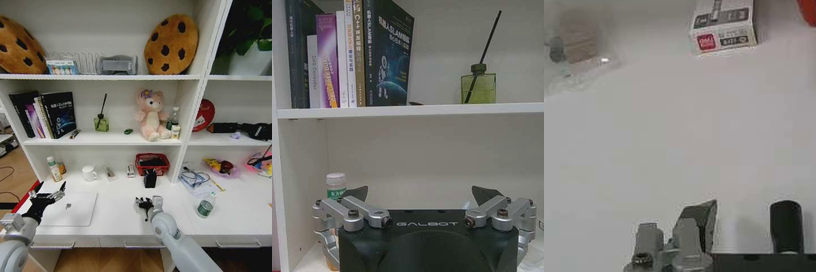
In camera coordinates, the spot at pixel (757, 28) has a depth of 37.5 centimeters.
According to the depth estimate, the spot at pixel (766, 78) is 31.3 centimeters from the camera.
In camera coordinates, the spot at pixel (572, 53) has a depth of 41.5 centimeters.
